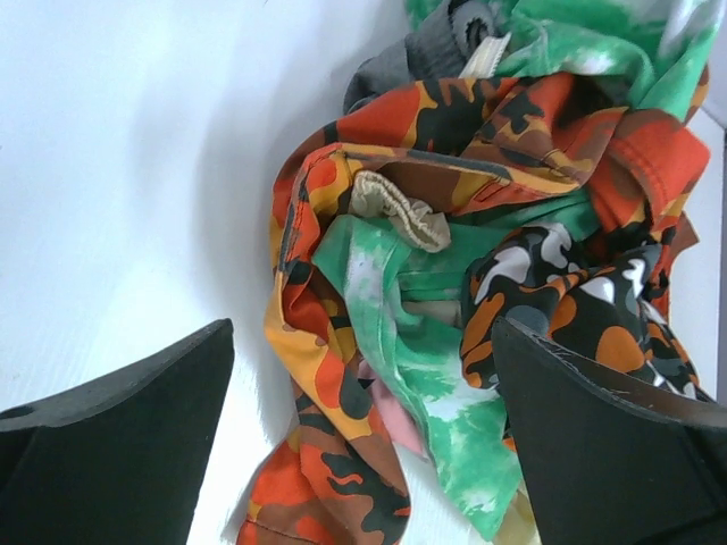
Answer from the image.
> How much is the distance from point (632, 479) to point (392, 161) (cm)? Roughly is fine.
23 cm
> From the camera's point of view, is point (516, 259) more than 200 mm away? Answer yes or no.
yes
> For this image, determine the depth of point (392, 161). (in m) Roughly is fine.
0.27 m
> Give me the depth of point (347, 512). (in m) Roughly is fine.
0.30 m
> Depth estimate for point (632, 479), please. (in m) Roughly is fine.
0.07 m
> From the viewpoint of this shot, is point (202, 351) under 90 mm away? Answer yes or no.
no
